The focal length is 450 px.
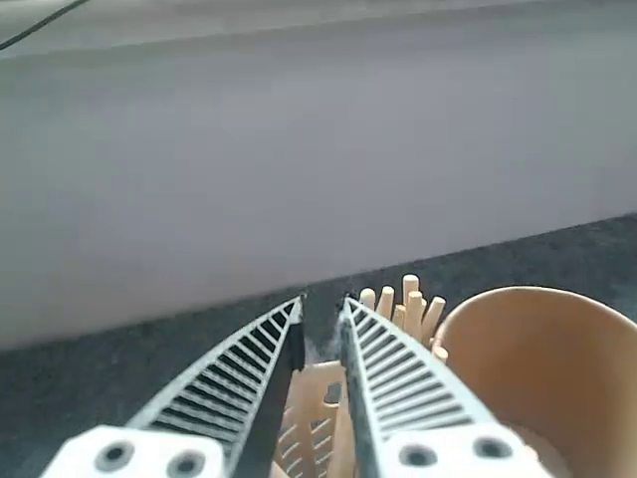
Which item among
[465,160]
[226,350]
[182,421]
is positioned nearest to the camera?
[182,421]

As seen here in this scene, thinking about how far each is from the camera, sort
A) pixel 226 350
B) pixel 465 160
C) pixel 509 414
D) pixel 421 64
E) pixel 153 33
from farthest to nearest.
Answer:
1. pixel 465 160
2. pixel 421 64
3. pixel 153 33
4. pixel 509 414
5. pixel 226 350

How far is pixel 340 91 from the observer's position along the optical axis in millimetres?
328

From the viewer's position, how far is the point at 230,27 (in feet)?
0.877

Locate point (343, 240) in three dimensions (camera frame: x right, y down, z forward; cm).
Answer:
(2.3, 0.3, 42.0)

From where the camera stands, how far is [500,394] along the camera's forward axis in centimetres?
20.4

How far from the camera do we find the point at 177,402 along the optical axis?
0.294 ft

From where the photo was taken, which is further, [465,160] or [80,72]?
[465,160]

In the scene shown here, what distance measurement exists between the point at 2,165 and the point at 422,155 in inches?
12.34

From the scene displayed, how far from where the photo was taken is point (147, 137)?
1.040 feet

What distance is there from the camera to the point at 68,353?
39.3 cm

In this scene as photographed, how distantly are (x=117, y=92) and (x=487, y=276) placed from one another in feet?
1.153

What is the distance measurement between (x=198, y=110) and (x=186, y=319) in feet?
0.649

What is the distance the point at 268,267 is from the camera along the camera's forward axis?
0.418 metres

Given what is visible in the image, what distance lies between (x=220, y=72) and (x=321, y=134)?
0.088m

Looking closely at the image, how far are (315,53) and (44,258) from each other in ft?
0.860

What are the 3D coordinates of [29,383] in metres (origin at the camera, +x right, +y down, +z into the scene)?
(-0.239, 0.120, 0.370)

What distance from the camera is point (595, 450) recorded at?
18.0 centimetres

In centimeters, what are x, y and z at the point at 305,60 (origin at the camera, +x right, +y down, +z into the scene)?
(-1.0, -12.1, 30.7)

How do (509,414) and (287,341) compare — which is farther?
(509,414)

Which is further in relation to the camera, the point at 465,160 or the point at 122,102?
the point at 465,160

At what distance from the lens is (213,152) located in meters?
0.335

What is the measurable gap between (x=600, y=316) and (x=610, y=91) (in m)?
0.312
